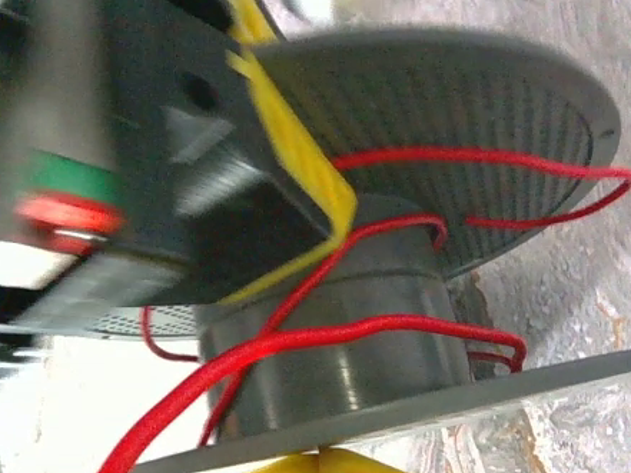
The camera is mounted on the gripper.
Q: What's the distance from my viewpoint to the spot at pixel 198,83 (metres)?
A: 0.079 metres
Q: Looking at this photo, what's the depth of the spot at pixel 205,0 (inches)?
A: 3.6 inches
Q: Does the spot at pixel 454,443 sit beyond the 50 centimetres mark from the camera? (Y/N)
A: N
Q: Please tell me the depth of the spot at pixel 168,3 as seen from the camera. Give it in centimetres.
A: 7.9 centimetres
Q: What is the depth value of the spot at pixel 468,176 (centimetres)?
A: 14.7 centimetres
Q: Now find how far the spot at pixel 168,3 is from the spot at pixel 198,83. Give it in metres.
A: 0.012 metres
